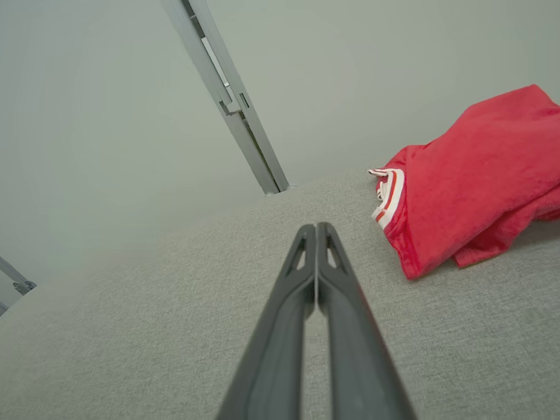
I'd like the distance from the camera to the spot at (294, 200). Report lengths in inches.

16.9 in

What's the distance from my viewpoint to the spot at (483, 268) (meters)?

0.211 m

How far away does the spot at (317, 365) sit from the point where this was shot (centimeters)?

21.1 cm

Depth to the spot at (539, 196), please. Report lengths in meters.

0.189 m

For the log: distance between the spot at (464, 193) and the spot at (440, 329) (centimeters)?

10.8 cm

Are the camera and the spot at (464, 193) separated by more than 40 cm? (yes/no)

no

